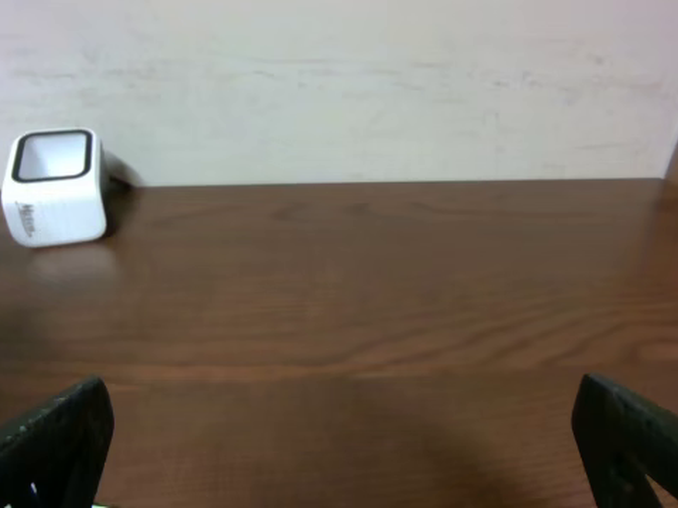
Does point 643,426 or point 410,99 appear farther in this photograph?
point 410,99

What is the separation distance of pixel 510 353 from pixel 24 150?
501mm

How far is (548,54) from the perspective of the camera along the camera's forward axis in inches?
21.86

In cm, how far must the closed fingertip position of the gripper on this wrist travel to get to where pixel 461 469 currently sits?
20.4

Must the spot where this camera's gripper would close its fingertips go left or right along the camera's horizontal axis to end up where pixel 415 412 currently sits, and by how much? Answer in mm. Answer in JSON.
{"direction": "right", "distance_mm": 50}

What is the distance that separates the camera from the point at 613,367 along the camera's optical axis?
332 millimetres

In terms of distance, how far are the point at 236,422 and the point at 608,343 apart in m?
0.28

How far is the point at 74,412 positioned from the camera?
80 mm

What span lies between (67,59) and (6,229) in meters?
0.20

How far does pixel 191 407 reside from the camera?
298 millimetres

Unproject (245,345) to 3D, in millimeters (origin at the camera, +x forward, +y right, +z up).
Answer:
(350, -72, -69)

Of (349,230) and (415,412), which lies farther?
(349,230)

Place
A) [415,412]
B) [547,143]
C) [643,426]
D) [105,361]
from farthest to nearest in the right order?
[547,143]
[105,361]
[415,412]
[643,426]

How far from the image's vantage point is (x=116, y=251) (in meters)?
0.46

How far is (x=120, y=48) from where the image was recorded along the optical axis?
50.7 centimetres

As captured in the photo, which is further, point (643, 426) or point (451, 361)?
point (451, 361)

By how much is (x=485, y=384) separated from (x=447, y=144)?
0.37 metres

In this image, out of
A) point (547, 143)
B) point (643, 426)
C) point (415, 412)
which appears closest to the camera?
point (643, 426)

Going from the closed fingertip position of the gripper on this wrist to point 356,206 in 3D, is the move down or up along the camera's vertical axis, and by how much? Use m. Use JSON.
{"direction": "up", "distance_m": 0.092}

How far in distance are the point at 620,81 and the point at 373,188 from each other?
343 millimetres

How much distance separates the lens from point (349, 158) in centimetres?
60.1

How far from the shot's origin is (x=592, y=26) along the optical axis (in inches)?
21.36

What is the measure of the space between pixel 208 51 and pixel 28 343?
357mm

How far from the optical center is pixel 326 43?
20.73 inches

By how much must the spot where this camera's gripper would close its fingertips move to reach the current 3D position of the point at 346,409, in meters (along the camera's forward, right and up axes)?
(0.204, 0.005, -0.067)

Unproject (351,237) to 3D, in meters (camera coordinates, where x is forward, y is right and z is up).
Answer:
(0.491, 0.013, 0.017)

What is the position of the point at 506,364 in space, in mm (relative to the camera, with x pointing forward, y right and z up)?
(334, 122, -81)
